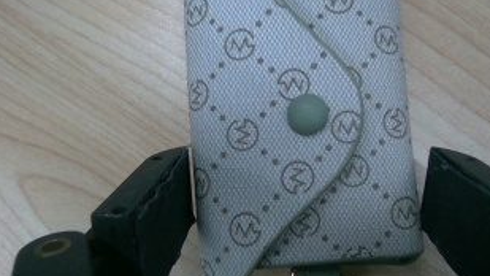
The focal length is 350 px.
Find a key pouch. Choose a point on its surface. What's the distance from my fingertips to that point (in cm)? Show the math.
Where the fingertips would meet: at (305, 165), depth ~ 11.2 cm
Key pouch: at (305, 186), depth ~ 7.4 cm
Forward = object depth - fingertip depth = 7.4 - 11.2 = -3.8 cm
Right of the fingertips ~ -0.3 cm
Down from the fingertips ~ 0.2 cm
Total distance = sqrt(forward**2 + right**2 + down**2) = sqrt((-3.8)**2 + (-0.3)**2 + 0.2**2) = 3.8 cm
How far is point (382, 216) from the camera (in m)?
0.077
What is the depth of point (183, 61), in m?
0.117
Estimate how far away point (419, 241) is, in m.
0.078
